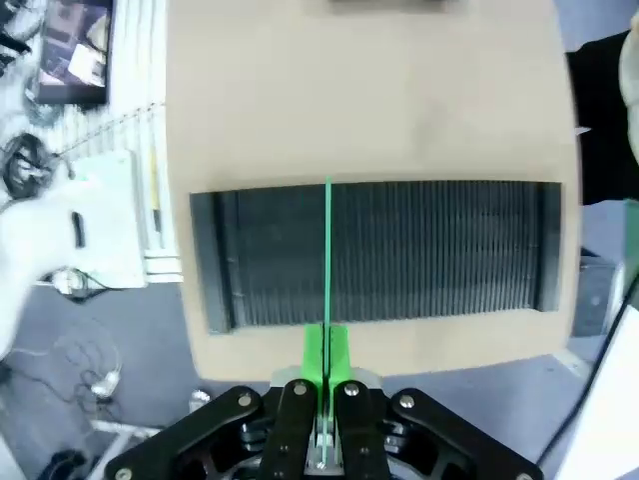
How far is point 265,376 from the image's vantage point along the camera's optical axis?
495 millimetres

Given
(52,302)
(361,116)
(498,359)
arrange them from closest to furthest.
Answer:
(361,116)
(498,359)
(52,302)

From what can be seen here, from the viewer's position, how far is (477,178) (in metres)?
0.44

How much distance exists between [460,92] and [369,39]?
14.0cm

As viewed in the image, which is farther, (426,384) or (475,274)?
(426,384)

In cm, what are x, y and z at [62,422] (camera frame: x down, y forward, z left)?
(105.5, 160.3, 157.0)

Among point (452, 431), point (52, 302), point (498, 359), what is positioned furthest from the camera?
point (52, 302)

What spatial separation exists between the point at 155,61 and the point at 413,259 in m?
0.55

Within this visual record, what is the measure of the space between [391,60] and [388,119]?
82mm

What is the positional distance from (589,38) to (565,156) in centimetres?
148.9

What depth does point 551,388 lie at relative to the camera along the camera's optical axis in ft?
4.92

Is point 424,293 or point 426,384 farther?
point 426,384

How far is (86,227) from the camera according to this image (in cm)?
57.4

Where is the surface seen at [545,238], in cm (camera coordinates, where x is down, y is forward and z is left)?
(-1.5, 40.9, -30.2)

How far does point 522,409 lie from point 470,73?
1757 mm

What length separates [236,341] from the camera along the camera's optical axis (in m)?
0.49

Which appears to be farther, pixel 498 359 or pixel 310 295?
pixel 498 359

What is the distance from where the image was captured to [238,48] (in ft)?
1.36

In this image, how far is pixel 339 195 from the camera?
0.43m

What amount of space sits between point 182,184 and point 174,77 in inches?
5.93

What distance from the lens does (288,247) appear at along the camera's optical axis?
0.44m

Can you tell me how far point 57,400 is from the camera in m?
1.57

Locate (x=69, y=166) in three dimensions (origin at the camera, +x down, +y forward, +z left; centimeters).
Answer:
(-15.9, 55.3, 47.5)
